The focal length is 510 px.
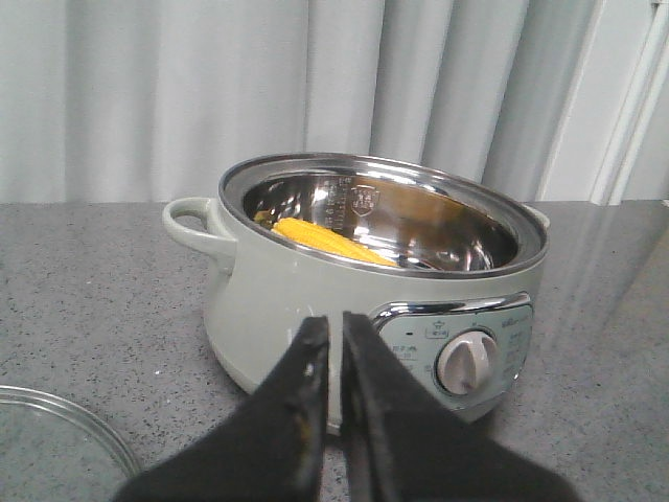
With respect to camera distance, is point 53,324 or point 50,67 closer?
point 53,324

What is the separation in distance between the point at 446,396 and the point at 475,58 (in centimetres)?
58.8

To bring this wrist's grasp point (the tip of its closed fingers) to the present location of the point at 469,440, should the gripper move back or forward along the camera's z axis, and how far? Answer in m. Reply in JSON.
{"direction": "back", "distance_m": 0.052}

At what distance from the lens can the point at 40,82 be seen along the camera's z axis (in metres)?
0.569

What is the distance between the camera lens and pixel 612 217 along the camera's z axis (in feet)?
3.066

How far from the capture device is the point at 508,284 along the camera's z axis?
30.8 centimetres

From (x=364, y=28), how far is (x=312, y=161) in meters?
0.283

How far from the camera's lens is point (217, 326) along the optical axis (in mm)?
350

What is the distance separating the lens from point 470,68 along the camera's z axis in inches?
30.01

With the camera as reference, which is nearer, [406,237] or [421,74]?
[406,237]

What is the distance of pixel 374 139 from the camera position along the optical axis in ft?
2.511

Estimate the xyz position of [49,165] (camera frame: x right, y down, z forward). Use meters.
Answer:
(-0.334, -0.075, 0.609)

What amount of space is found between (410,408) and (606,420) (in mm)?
422

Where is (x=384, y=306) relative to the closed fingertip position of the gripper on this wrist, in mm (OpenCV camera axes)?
(27, 9, 168)

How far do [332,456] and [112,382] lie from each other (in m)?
0.163

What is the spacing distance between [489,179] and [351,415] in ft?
2.705

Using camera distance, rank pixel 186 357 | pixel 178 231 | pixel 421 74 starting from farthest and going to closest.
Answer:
pixel 421 74, pixel 186 357, pixel 178 231

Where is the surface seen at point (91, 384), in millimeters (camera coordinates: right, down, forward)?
(-169, 107, 361)

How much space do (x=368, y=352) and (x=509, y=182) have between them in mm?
850

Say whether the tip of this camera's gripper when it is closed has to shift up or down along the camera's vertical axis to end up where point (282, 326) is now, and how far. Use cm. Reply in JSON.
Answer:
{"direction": "down", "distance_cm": 2.5}

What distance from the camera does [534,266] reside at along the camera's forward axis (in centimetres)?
32.7

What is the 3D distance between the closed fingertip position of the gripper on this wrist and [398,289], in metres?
0.171

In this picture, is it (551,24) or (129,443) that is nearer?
(129,443)

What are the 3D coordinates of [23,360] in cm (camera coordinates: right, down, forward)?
(-22.3, 9.3, 37.3)

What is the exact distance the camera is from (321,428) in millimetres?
77

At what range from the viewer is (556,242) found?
77.7 cm

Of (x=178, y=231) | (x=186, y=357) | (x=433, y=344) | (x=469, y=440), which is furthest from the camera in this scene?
(x=186, y=357)
